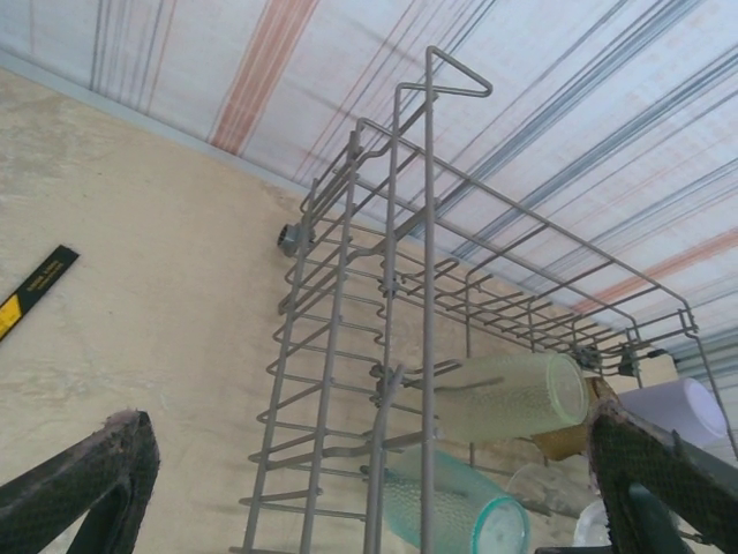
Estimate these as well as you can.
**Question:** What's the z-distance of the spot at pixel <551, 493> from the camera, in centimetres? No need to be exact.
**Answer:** Depth: 46cm.

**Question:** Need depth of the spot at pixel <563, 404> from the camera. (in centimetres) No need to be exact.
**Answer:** Looks like 35cm.

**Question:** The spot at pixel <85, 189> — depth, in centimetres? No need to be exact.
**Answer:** It's 39cm away.

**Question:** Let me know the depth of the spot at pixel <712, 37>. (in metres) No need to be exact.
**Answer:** The depth is 0.38m.

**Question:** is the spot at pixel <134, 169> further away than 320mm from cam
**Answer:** yes

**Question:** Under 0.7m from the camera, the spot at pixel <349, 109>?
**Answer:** yes

